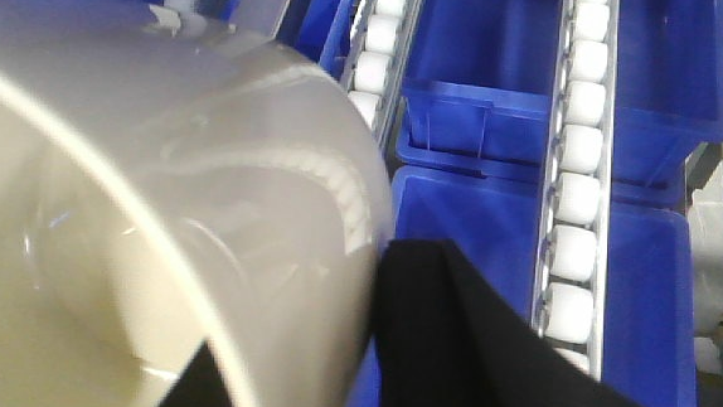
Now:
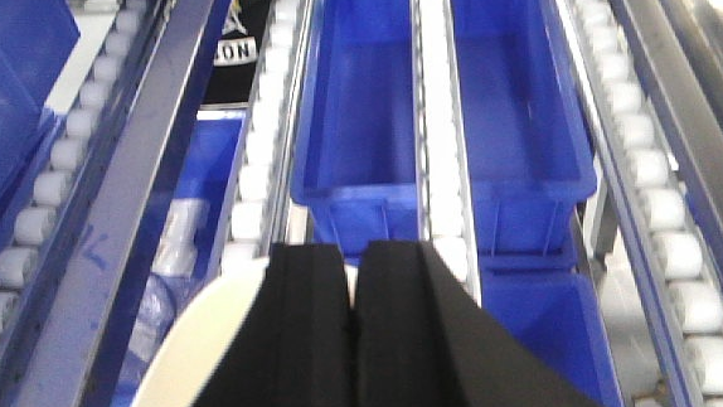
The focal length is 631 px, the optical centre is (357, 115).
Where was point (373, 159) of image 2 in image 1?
[477, 54]
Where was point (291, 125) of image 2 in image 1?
[416, 14]
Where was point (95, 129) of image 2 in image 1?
out of view
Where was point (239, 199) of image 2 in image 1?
[353, 88]
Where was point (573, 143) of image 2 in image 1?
[717, 77]
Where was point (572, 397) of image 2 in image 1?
on the gripper
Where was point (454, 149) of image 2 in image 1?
[602, 73]
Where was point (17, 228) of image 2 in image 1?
hidden
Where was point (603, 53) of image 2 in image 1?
out of view
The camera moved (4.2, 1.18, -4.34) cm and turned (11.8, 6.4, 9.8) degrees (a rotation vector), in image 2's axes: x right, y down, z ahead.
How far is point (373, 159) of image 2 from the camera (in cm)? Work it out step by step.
In image 1: (477, 54)
Lens distortion: small
With the camera's turn undone = (477, 54) rotated by (-11.8, -6.4, -9.8) degrees = (404, 171)
Shift in x = 404 - 373 = 31 px
Pixels from centre = 404 - 357 = 47 px
Depth = (focal length * move right - pixels from centre * move ahead) / shift = (631 * 4.2 - 47 * (-4.34)) / 31 = (2650.2 - (-203.98)) / 31 = 2854.18 / 31 = 92.1 cm
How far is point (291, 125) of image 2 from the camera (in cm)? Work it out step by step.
In image 1: (416, 14)
Lens distortion: small
With the camera's turn undone = (416, 14) rotated by (-11.8, -6.4, -9.8) degrees = (338, 142)
Shift in x = 338 - 291 = 47 px
Pixels from centre = 338 - 357 = -19 px
Depth = (focal length * move right - pixels from centre * move ahead) / shift = (631 * 4.2 - (-19) * (-4.34)) / 47 = (2650.2 - 82.46) / 47 = 2567.74 / 47 = 54.6 cm
